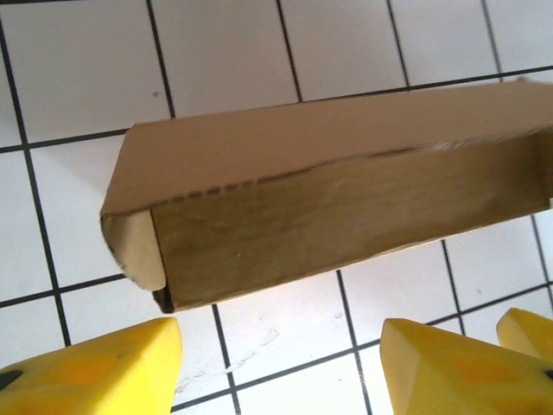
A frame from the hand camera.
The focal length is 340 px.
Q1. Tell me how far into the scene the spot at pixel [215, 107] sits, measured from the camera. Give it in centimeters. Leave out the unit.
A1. 25.9

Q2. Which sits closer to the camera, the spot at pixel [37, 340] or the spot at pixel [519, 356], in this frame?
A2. spot at pixel [519, 356]

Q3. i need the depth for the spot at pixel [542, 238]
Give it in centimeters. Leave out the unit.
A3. 31.7

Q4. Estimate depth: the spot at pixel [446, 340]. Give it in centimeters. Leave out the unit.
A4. 7.5

